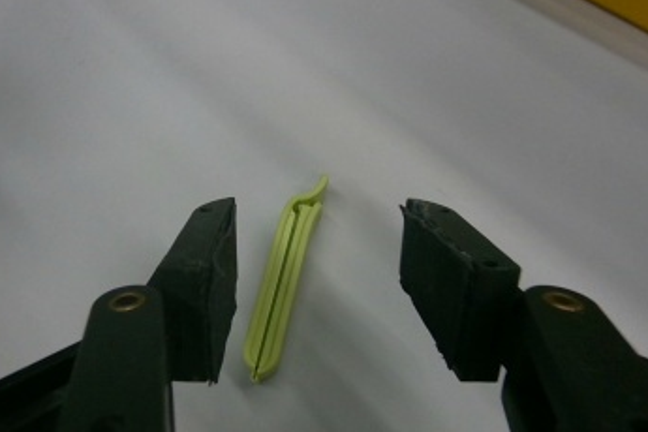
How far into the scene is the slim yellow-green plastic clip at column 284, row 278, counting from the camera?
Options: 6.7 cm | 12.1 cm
12.1 cm
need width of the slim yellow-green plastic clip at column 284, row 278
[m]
0.010 m.
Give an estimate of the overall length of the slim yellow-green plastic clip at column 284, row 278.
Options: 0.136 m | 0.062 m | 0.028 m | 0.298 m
0.062 m
